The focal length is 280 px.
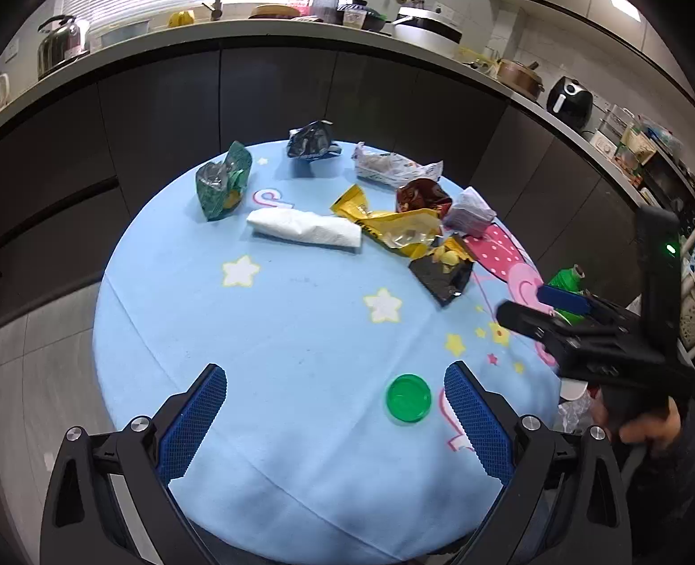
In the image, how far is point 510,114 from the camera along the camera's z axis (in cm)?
107.1

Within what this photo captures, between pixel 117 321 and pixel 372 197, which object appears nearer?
pixel 117 321

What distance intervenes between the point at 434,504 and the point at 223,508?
0.491ft

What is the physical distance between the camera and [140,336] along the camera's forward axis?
177 millimetres

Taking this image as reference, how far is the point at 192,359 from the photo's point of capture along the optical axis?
0.180 metres

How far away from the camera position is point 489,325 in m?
0.264

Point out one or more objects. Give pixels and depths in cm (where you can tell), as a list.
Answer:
- kettle (61, 44)
- blue cartoon cloth (278, 332): 21.3 cm
- dark curved kitchen counter (300, 73): 61.6 cm
- folded white tissue (304, 227): 27.4 cm
- green bag (222, 182): 25.6 cm
- dark blue bag (311, 140): 32.4 cm

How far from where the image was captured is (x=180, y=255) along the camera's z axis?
0.780ft

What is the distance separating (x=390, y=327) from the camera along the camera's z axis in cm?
23.8

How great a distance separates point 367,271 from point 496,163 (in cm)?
145.5

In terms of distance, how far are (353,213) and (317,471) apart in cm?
25.7

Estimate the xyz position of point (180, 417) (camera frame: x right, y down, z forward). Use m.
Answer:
(-0.053, 0.042, 0.067)

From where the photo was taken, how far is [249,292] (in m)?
0.230

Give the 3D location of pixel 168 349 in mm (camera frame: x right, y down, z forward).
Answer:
(-141, 52, 179)

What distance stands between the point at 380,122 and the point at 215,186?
85.0cm

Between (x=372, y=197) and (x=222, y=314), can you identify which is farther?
(x=372, y=197)

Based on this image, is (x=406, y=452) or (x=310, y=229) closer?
(x=406, y=452)

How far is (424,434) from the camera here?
0.182 metres
